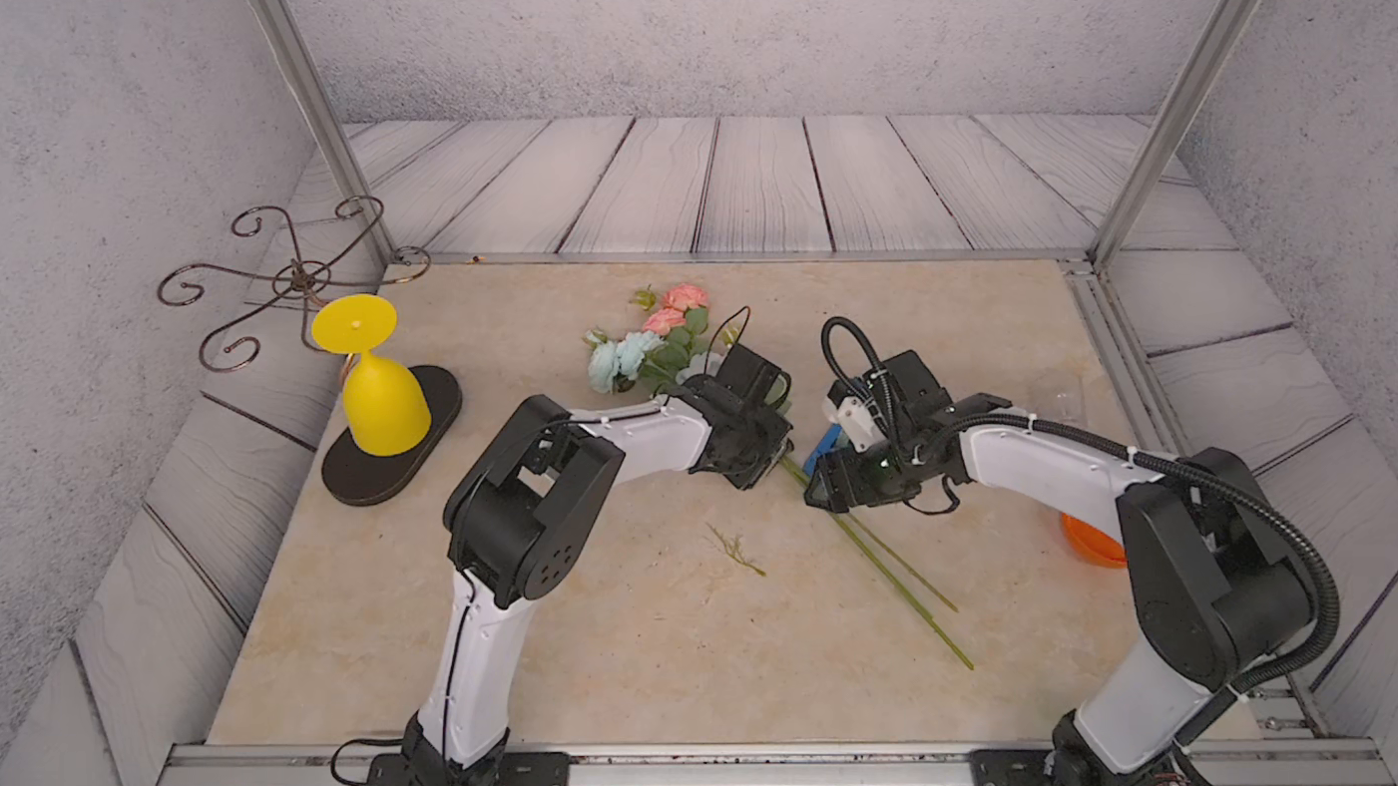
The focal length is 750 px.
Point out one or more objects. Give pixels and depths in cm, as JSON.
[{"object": "yellow plastic goblet", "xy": [381, 403], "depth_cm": 76.8}, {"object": "wrought iron scroll stand", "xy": [296, 277], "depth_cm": 76.7}]
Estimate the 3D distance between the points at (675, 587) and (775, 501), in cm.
16.4
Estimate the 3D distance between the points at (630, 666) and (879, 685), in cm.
27.3
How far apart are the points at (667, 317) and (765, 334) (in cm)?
15.8
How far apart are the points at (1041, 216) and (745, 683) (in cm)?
85.7
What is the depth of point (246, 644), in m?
0.848
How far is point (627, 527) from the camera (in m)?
0.940
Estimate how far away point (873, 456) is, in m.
0.816
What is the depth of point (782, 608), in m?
0.870
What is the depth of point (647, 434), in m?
0.643
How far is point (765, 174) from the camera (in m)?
1.159
